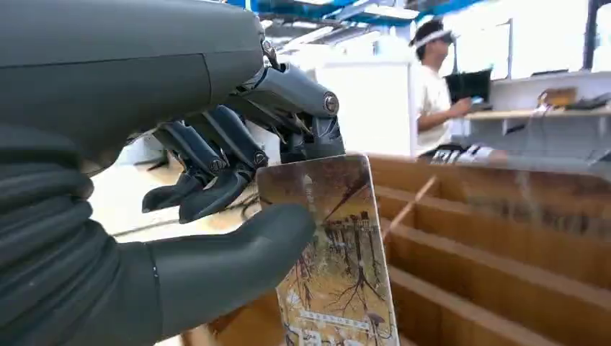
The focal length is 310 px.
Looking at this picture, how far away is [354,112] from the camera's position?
0.470 m

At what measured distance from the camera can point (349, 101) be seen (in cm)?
46.1

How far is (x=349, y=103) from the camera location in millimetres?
463

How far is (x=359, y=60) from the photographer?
0.459m

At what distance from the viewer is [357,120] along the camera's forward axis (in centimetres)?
47.6

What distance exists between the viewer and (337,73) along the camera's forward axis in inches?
17.37

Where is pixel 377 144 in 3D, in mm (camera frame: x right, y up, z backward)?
(117, 49, -505)

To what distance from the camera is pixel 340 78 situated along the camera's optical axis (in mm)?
445

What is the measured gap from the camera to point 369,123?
1.605ft
